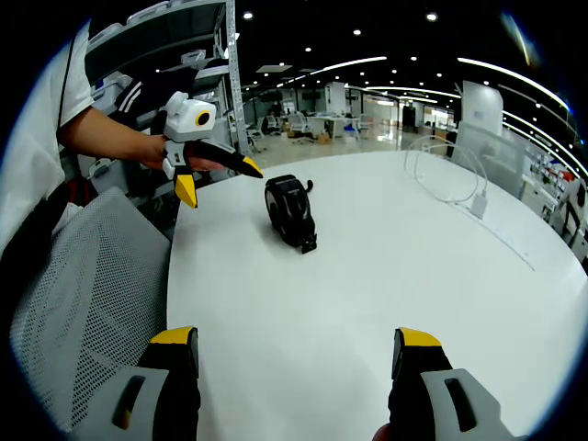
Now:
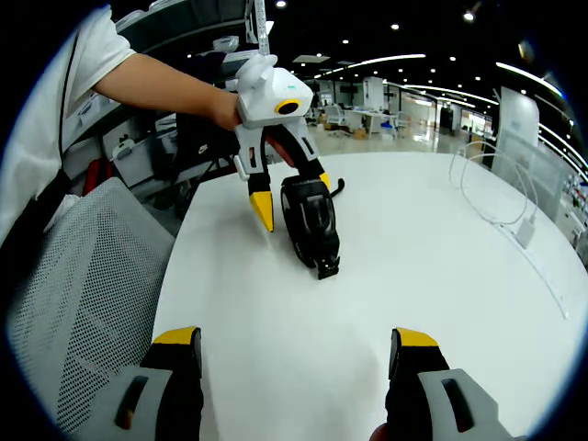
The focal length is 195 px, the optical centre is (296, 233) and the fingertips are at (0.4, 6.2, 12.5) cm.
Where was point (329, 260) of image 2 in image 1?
[308, 238]
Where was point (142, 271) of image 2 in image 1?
[145, 270]
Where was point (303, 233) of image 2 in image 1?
[286, 219]
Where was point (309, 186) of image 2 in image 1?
[288, 183]
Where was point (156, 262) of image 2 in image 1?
[156, 261]
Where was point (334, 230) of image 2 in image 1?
[310, 215]
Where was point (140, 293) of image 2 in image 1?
[145, 289]
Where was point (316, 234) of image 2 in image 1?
[297, 218]
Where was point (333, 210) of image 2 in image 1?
[308, 201]
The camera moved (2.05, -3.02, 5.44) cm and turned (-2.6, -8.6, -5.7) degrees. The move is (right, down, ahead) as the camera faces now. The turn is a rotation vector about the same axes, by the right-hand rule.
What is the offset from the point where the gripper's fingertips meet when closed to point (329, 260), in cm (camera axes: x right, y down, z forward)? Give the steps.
Same point in image 1: (308, 238)
Lens distortion: small
With the camera's turn undone = (308, 238) rotated by (2.6, 8.6, 5.7) degrees = (338, 232)
Disparity in y = 232 - 260 = -28 px
Pixels from centre = 232 - 233 = -1 px
Depth = (focal length * move down - pixels from centre * move ahead) / disparity = (195 * (-3.02) - (-1) * 5.44) / (-28) = (-588.9 - (-5.44)) / (-28) = -583.46 / (-28) = 20.8 cm
Right of the camera = (x - centre x) * depth / focal length = (329 - 296) * 20.8 / 195 = 3.5 cm
Down from the camera = (y - centre y) * depth / focal length = (260 - 233) * 20.8 / 195 = 2.9 cm
Offset = (right, down, depth) - fingertips = (3.5, 2.9, 20.8) - (0.4, 6.2, 12.5) = (3.1, -3.3, 8.3) cm
Would closing now pinch that exact spot? no
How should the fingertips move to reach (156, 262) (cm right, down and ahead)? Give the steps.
Same point in image 1: (156, 261)
Lens distortion: large, but it mostly cancels out here
With the camera's turn undone = (156, 261) rotated by (2.6, 8.6, 5.7) degrees = (195, 239)
Disparity in x = 195 - 156 = 39 px
Pixels from centre = 195 - 296 = -101 px
Depth = (focal length * move right - pixels from centre * move ahead) / disparity = (195 * 2.05 - (-101) * 5.44) / 39 = (399.75 - (-549.44)) / 39 = 949.19 / 39 = 24.3 cm
Right of the camera ~ -21.7 cm
Down from the camera ~ 4.5 cm
Offset = (right, down, depth) - fingertips = (-21.7, 4.5, 24.3) - (0.4, 6.2, 12.5) = (-22.1, -1.7, 11.8) cm
Would closing now pinch that exact spot? no
